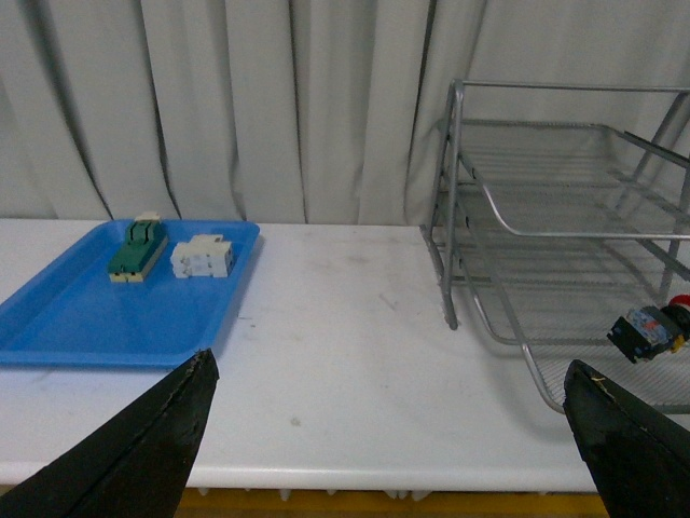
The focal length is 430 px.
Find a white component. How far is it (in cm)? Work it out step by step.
Location: (202, 257)
Edge pixels: (171, 256), (232, 256)
Apparent span = 232 − 171 = 61 px
Physical span ≈ 8.0 cm
Distance = focal length × physical span / apparent span = 430 × 8.0 / 61 = 56.4 cm
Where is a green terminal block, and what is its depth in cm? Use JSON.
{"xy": [136, 248], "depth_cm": 60.4}
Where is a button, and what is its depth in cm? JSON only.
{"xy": [647, 326], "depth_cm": 32.5}
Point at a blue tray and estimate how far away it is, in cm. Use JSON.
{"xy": [65, 324], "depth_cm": 51.6}
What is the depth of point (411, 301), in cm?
56.1
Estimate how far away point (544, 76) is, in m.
0.604
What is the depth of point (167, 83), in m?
0.605
